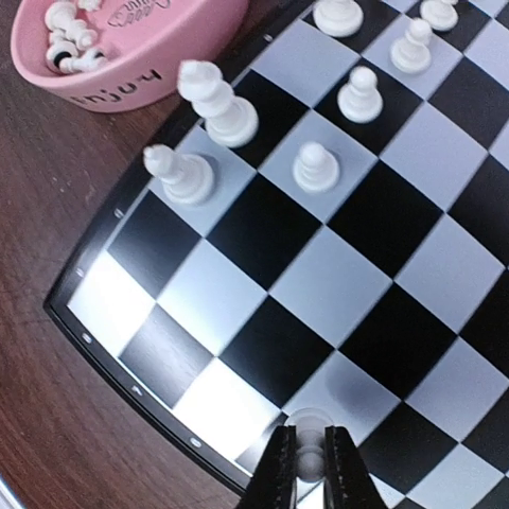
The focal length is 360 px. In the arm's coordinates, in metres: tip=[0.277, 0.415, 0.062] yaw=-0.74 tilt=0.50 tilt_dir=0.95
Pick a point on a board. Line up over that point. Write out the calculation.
Board: pixel (443, 301)
Spot straight below the gripper: (310, 444)
Error right in the picture ≈ 0.046 m
Error up in the picture ≈ 0.038 m
Picture right, in the arm's axes = (cos(yaw), sin(yaw)) = (cos(-0.74), sin(-0.74)) = (0.738, -0.674)
Picture up, in the arm's axes = (-sin(yaw), cos(yaw)) = (0.674, 0.738)
Move = error right * picture right + error up * picture up = 0.046 * (0.738, -0.674) + 0.038 * (0.674, 0.738) = (0.060, -0.003) m
Goal = tip + move = (0.277, 0.415) + (0.060, -0.003) = (0.337, 0.412) m
Distance to move = sqrt(0.060^2 + (-0.003)^2) = 0.060 m
Lined up before the move (within 0.02 m)? 0.060 >= 0.02, so no
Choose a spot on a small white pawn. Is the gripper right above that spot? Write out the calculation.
Small white pawn: pixel (187, 175)
Spot straight below the gripper: (310, 444)
Error right in the picture ≈ -0.043 m
Error up in the picture ≈ 0.084 m
Picture right, in the arm's axes = (cos(yaw), sin(yaw)) = (cos(-0.74), sin(-0.74)) = (0.738, -0.674)
Picture up, in the arm's axes = (-sin(yaw), cos(yaw)) = (0.674, 0.738)
Move = error right * picture right + error up * picture up = -0.043 * (0.738, -0.674) + 0.084 * (0.674, 0.738) = (0.025, 0.091) m
Goal = tip + move = (0.277, 0.415) + (0.025, 0.091) = (0.302, 0.506) m
Distance to move = sqrt(0.025^2 + 0.091^2) = 0.094 m
Lined up (within 0.02 m)? 0.094 >= 0.02, so no
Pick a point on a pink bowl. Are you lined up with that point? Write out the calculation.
Pink bowl: pixel (200, 31)
Spot straight below the gripper: (310, 444)
Error right in the picture ≈ -0.043 m
Error up in the picture ≈ 0.146 m
Picture right, in the arm's axes = (cos(yaw), sin(yaw)) = (cos(-0.74), sin(-0.74)) = (0.738, -0.674)
Picture up, in the arm's axes = (-sin(yaw), cos(yaw)) = (0.674, 0.738)
Move = error right * picture right + error up * picture up = -0.043 * (0.738, -0.674) + 0.146 * (0.674, 0.738) = (0.067, 0.137) m
Goal = tip + move = (0.277, 0.415) + (0.067, 0.137) = (0.344, 0.552) m
Distance to move = sqrt(0.067^2 + 0.137^2) = 0.153 m
Lined up (within 0.02 m)? 0.153 >= 0.02, so no
